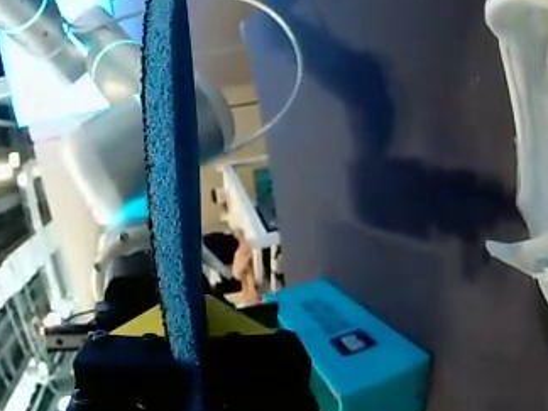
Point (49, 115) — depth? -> 1541 mm.
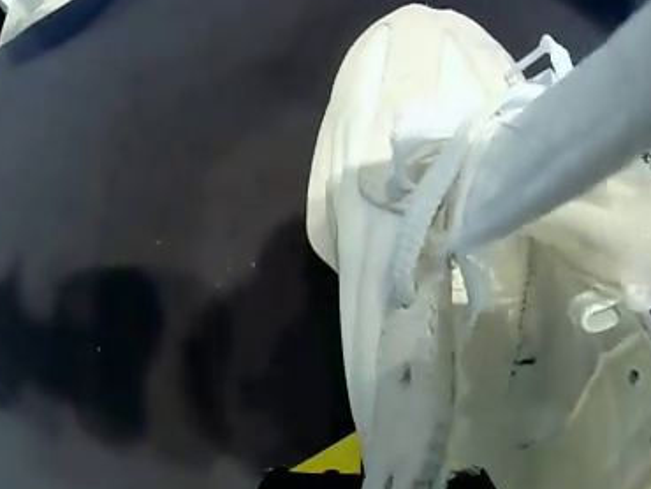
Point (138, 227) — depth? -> 193 mm.
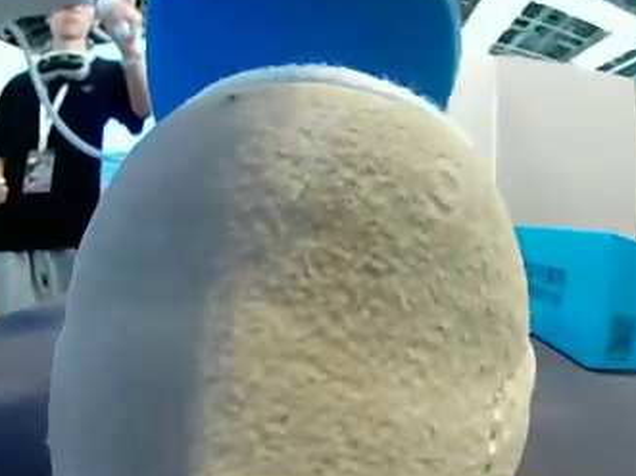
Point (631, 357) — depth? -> 329 mm.
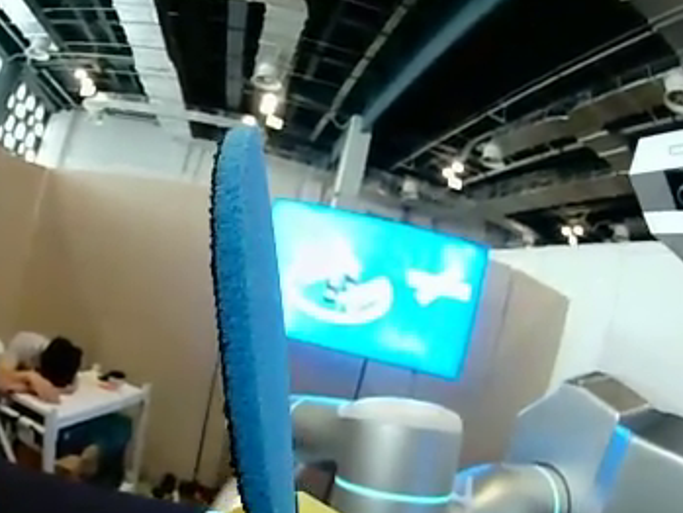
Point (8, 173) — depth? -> 1972 mm.
